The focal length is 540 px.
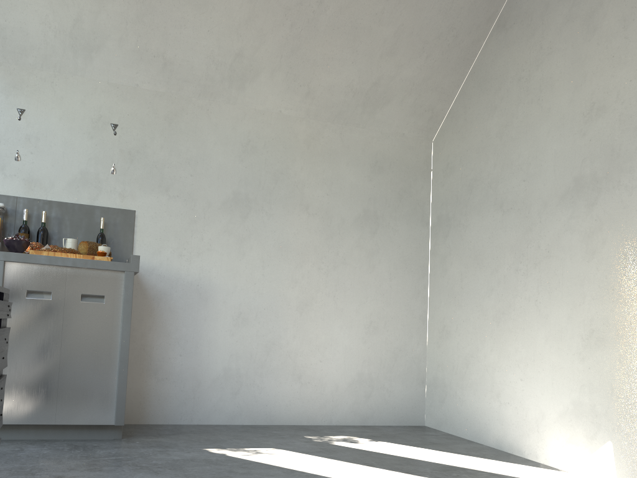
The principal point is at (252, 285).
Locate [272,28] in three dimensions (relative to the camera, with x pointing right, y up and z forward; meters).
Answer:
(0.16, 1.76, 3.74)

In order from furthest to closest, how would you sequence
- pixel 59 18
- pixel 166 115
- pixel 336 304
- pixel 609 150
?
pixel 336 304, pixel 166 115, pixel 59 18, pixel 609 150

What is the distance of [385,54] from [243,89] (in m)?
1.07

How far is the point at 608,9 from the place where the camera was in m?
3.07

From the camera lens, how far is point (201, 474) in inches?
102

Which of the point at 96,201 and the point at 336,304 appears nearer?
the point at 96,201

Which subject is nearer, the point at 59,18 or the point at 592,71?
the point at 592,71

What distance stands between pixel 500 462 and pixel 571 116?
2.12m

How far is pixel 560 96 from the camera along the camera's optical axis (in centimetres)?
334

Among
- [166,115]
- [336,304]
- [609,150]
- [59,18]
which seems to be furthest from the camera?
[336,304]

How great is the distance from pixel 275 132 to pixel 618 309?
2522 mm

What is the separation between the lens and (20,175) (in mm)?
3606

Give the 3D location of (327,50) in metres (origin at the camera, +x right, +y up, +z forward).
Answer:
(0.56, 1.68, 3.90)

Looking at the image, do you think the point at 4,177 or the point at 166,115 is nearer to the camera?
the point at 4,177

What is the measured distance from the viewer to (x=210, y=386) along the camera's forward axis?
3.90m

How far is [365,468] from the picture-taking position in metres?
2.90

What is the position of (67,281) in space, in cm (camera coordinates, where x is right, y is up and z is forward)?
(-106, 2, 314)

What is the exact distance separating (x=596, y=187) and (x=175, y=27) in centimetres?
276

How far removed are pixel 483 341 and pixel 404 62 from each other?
2118 mm

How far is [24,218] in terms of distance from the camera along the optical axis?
3.52 metres

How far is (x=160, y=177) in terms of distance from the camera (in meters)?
3.88

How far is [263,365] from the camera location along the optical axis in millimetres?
4030

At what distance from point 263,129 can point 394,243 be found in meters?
1.38
